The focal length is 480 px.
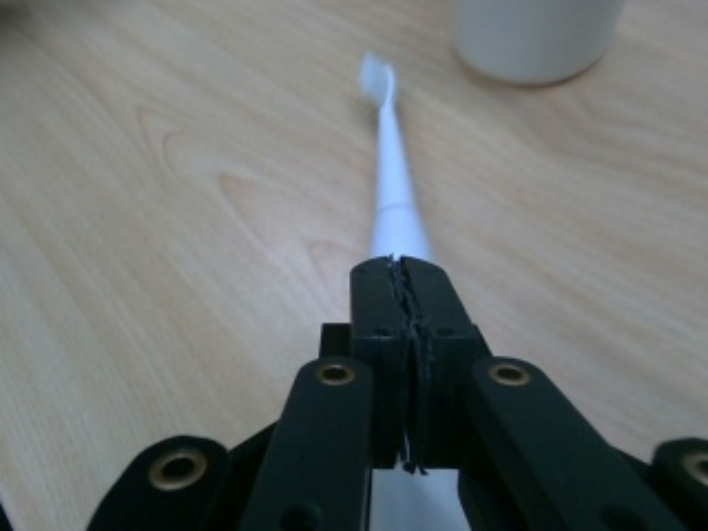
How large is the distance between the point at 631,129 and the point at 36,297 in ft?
0.808

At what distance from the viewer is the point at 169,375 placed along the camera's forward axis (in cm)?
16.5

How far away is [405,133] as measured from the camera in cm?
20.7

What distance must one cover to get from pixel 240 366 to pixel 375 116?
12.3 cm

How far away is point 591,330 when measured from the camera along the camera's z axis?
15.3 cm

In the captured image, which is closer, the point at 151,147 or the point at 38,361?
the point at 38,361

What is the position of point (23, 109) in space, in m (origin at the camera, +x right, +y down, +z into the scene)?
(-0.176, -0.083, 0.253)

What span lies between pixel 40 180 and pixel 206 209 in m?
0.089

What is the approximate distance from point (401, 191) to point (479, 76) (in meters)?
0.079

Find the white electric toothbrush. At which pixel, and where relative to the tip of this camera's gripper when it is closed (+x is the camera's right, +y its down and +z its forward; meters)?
(394, 204), offset (0.007, -0.029, 0.066)

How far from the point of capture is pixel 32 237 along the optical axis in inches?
8.10

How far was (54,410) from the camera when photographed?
163 mm

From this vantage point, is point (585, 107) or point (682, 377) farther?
point (585, 107)

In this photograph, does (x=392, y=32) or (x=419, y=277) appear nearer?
(x=419, y=277)

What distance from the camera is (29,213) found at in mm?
213

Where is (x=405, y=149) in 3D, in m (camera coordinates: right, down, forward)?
(0.022, -0.049, 0.202)

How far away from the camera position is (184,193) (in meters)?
0.207

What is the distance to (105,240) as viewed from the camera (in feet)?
0.654
